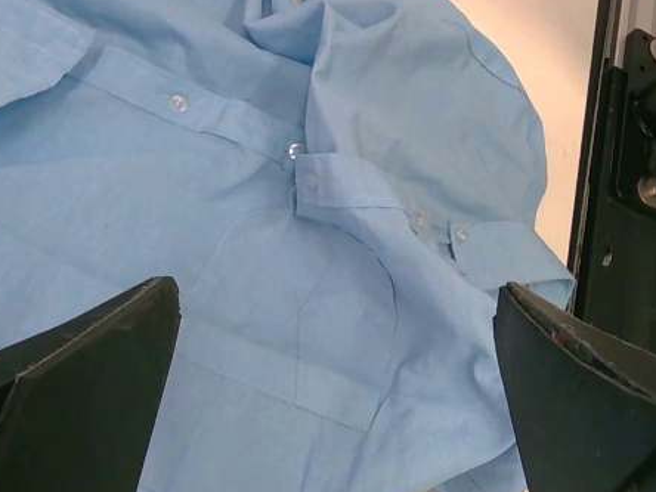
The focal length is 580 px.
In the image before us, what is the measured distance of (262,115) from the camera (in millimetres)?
382

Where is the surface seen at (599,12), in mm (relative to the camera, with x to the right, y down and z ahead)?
(271, -233, 558)

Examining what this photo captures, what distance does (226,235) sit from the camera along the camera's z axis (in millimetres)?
366

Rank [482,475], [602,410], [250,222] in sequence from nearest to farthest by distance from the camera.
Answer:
1. [602,410]
2. [482,475]
3. [250,222]

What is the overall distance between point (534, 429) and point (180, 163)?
0.30m

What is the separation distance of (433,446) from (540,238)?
18.8 centimetres

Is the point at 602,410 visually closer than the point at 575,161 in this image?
Yes

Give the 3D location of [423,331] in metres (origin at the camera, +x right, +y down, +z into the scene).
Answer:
(0.052, 0.047, 0.317)

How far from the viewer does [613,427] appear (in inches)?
3.11

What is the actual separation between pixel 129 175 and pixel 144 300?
24.5cm

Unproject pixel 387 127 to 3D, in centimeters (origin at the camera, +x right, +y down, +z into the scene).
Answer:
(3.5, -6.9, 33.6)

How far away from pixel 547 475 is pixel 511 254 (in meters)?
0.31

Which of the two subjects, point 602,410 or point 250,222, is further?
point 250,222

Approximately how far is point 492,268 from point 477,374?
11.0 cm

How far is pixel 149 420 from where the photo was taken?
5.28 inches

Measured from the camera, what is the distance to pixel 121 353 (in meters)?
0.12

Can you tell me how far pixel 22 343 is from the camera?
10.3 cm

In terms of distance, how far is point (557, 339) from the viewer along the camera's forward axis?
102mm

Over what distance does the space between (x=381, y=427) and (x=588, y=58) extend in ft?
1.33

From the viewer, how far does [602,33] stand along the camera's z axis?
0.55m

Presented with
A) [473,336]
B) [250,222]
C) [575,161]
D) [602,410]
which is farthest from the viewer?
[575,161]

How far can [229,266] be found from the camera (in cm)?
36.1

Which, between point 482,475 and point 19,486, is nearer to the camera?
point 19,486
